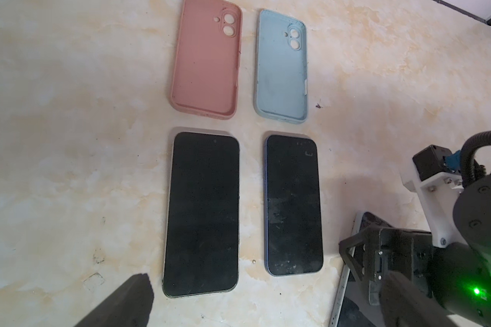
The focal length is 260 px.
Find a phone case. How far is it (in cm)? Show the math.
Pixel: (208, 47)
Edge pixels: (176, 51), (239, 59)
Apparent size = √((239 − 176)² + (59 − 51)²) = 64 px
Physical size ≈ 7.5 cm
Distance from the camera = focal length × physical size / apparent size = 260 × 7.5 / 64 = 30.5 cm
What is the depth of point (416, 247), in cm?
22.7
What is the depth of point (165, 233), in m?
0.244
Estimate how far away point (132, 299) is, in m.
0.078
